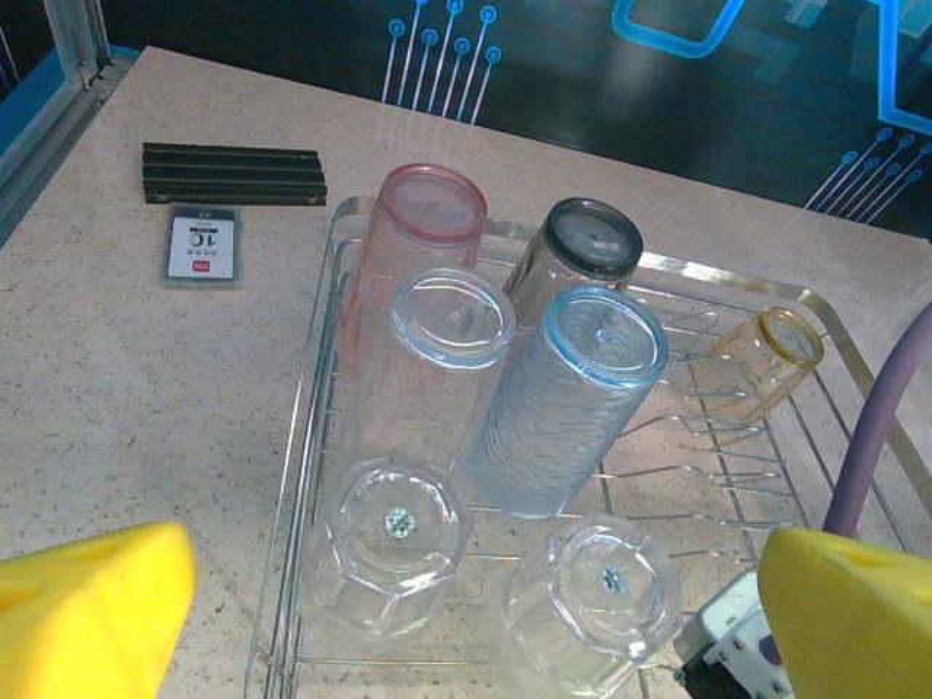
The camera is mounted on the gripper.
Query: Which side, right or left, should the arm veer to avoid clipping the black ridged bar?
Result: right
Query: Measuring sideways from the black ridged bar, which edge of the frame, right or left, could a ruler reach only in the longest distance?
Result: right
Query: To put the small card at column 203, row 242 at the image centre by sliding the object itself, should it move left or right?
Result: right
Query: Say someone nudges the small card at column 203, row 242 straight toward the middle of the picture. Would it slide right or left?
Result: right
